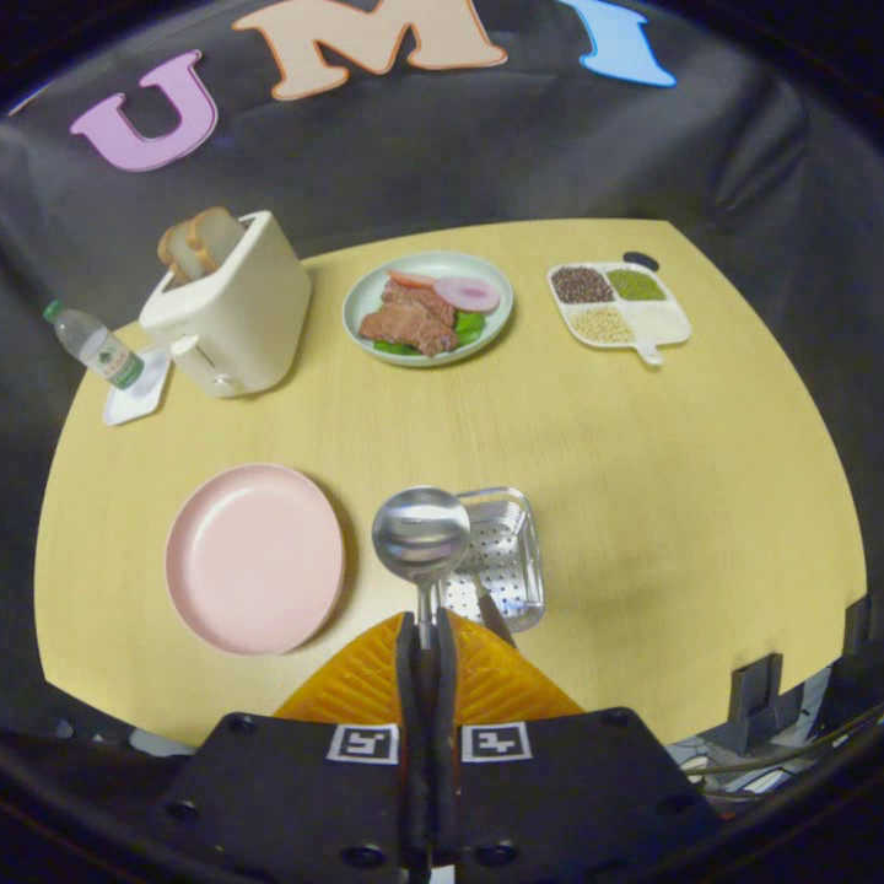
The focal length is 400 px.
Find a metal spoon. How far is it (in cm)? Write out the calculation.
Pixel: (421, 535)
Opposite edges: (374, 546), (448, 574)
Size in pixels = √((448 - 374)² + (574 - 546)²) = 79 px
Actual size ≈ 3.4 cm
Depth = focal length · actual size / size in pixels = 400 · 3.4 / 79 = 17.2 cm
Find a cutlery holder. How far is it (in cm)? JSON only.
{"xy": [505, 559], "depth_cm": 31.2}
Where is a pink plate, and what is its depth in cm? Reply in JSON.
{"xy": [253, 556], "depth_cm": 35.6}
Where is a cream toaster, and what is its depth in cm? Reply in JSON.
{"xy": [231, 307], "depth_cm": 32.7}
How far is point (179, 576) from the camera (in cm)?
34.4
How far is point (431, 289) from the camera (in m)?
0.45
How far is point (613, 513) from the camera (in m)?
0.33
